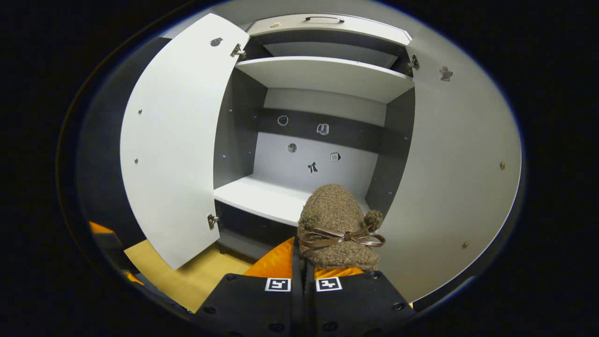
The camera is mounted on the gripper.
In camera coordinates, point x=315, y=120 has a depth of 55cm.
Of the two, point x=308, y=181 and point x=193, y=105, the one nearest the camera is point x=193, y=105.
Measured from the camera, point x=291, y=284 is 6cm away.
Seen from the camera, point x=345, y=123 lies at a depth of 52cm.
Between point x=193, y=105 and point x=264, y=125, the distance is 37cm.
